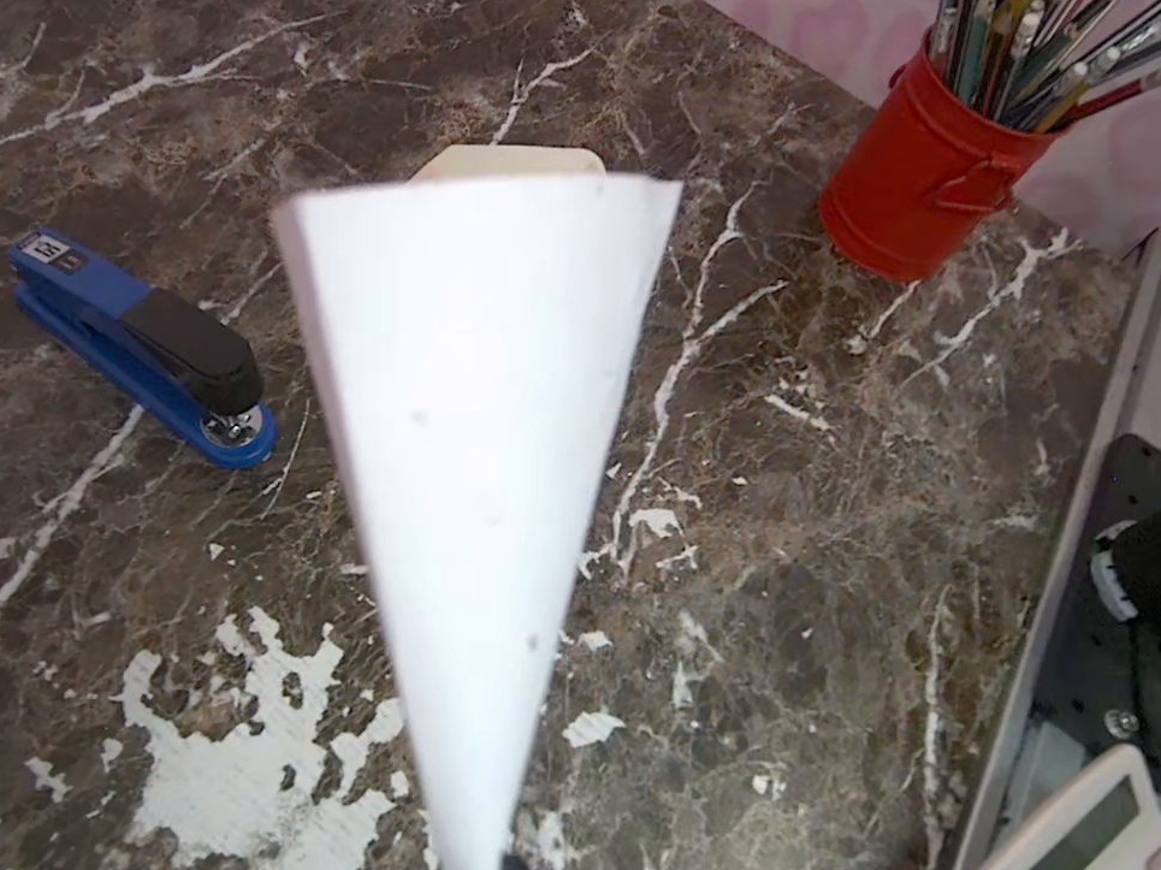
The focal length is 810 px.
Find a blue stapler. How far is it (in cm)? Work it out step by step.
Position in the image: (136, 331)
Edges: (26, 242), (276, 438)
Apparent size = sqrt((276 - 26)**2 + (438 - 242)**2) = 318 px
True size ~ 14.7 cm
Depth = focal length * true size / apparent size = 810 * 14.7 / 318 = 37.4 cm
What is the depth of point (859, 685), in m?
0.392
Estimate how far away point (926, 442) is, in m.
0.471
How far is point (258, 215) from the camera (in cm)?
46.9
